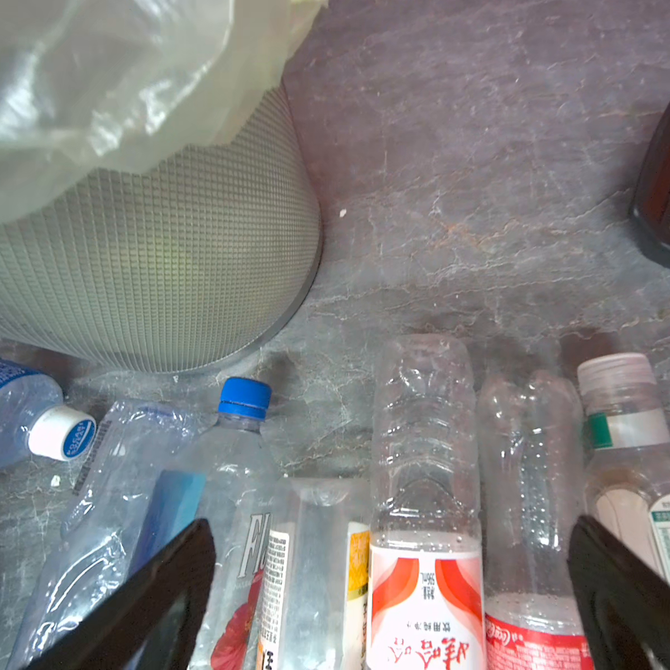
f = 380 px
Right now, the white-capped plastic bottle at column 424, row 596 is 11.0 centimeters from the gripper tips.
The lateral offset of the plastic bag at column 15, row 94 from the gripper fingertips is 7.4 centimeters to the left.
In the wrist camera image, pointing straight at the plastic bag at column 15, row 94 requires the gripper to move up.
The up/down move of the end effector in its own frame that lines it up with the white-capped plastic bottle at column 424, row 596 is 9.9 centimeters down.
